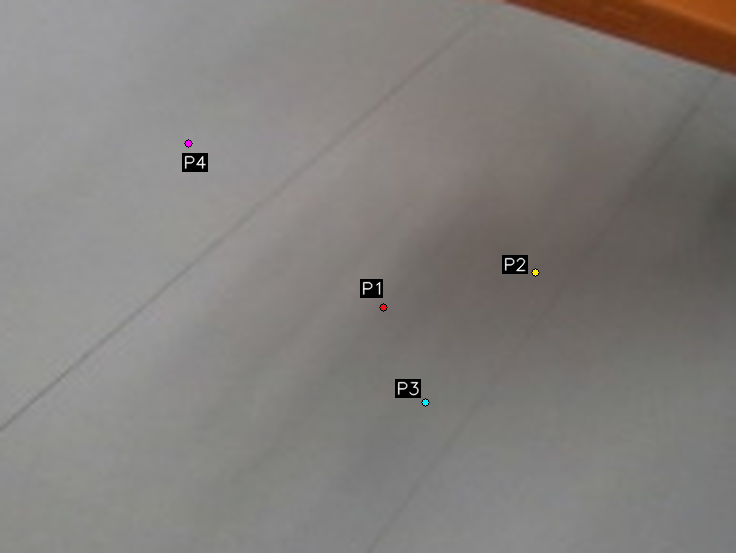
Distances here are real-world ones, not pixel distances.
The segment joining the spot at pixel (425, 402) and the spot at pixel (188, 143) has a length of 118 mm.
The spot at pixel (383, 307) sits 257 mm from the camera.
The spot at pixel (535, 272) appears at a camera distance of 277 mm.
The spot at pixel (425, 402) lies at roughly 242 mm from the camera.
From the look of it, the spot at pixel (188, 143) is 277 mm from the camera.
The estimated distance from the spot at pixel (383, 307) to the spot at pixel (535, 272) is 55 mm.
